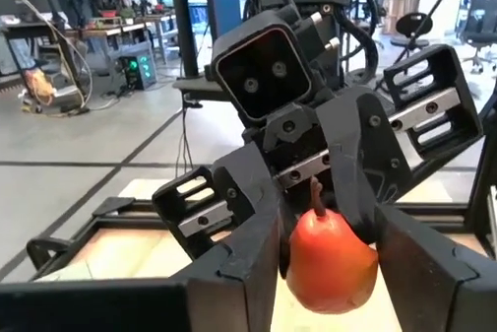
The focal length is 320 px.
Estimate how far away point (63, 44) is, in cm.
409.6
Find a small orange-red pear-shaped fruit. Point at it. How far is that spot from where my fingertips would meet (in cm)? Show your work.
Where the fingertips would meet: pixel (326, 213), depth ~ 11.0 cm
Small orange-red pear-shaped fruit: pixel (331, 263), depth ~ 9.4 cm
Forward = object depth - fingertip depth = 9.4 - 11.0 = -1.6 cm
Right of the fingertips ~ 0.0 cm
Down from the fingertips ~ 1.2 cm
Total distance = sqrt(forward**2 + right**2 + down**2) = sqrt((-1.6)**2 + 0.0**2 + 1.2**2) = 2.0 cm
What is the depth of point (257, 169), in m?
0.153
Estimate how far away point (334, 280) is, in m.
0.094
